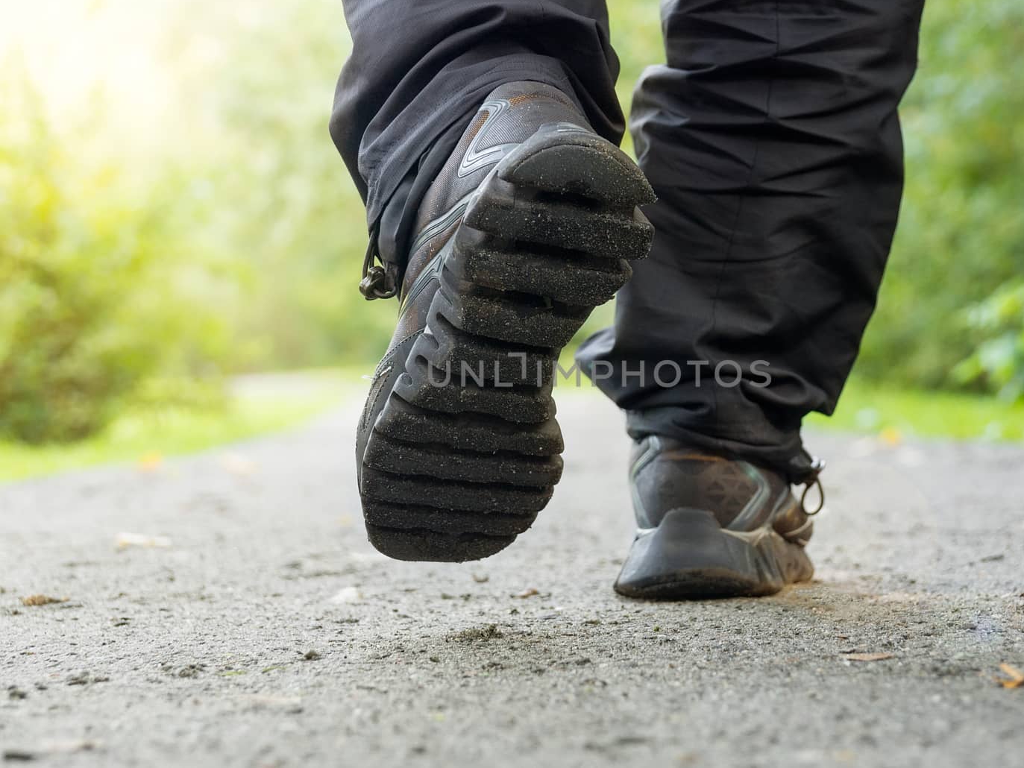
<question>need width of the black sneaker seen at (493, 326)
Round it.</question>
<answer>11 cm</answer>
